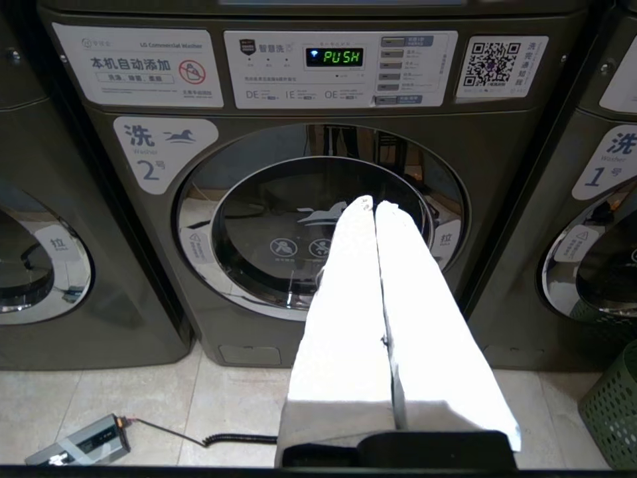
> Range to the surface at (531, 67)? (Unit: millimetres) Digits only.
565
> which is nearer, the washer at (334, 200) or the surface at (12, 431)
washer at (334, 200)
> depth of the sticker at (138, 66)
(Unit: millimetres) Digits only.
553
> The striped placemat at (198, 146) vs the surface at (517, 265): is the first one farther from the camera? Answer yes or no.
not in view
